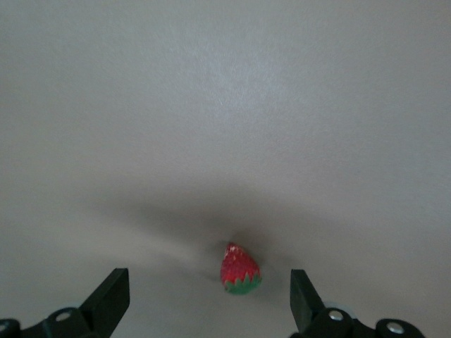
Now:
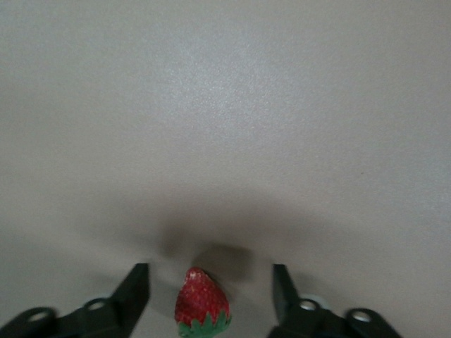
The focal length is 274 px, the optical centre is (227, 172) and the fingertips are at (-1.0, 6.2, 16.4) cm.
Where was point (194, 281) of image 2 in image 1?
[234, 252]
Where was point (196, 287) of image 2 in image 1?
[237, 257]
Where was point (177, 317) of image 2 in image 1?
[222, 276]
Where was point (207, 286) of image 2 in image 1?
[244, 256]
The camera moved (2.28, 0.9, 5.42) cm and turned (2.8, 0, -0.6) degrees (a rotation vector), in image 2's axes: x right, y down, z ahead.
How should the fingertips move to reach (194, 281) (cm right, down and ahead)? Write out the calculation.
In image 1: (234, 252)
Lens distortion: small
Corrected for the turn = (234, 252) rotated by (-2.8, 0, 0.6) degrees = (233, 267)
Disparity in x = 233 - 194 = 39 px
Pixels from centre = 233 - 227 = 6 px
Depth = (focal length × move right - pixels from centre × move ahead) / disparity = (274 × 2.28 - 6 × 5.42) / 39 = (624.72 - 32.52) / 39 = 592.2 / 39 = 15.2 cm
Right of the camera = (x - centre x) × depth / focal length = (194 - 227) × 15.2 / 274 = -1.8 cm
Down from the camera = (y - centre y) × depth / focal length = (281 - 172) × 15.2 / 274 = 6.0 cm
Offset = (right, down, depth) - fingertips = (-1.8, 6.0, 15.2) - (-1.0, 6.2, 16.4) = (-0.8, -0.2, -1.2) cm
Is that point where the fingertips would close? yes
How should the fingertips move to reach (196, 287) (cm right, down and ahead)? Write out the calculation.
In image 1: (237, 257)
Lens distortion: small
Corrected for the turn = (237, 257) rotated by (-2.8, 0, 0.6) degrees = (236, 272)
Disparity in x = 236 - 196 = 40 px
Pixels from centre = 236 - 227 = 9 px
Depth = (focal length × move right - pixels from centre × move ahead) / disparity = (274 × 2.28 - 9 × 5.42) / 40 = (624.72 - 48.78) / 40 = 575.94 / 40 = 14.4 cm
Right of the camera = (x - centre x) × depth / focal length = (196 - 227) × 14.4 / 274 = -1.6 cm
Down from the camera = (y - centre y) × depth / focal length = (287 - 172) × 14.4 / 274 = 6.0 cm
Offset = (right, down, depth) - fingertips = (-1.6, 6.0, 14.4) - (-1.0, 6.2, 16.4) = (-0.6, -0.2, -2.0) cm
Is that point where the fingertips would close? yes
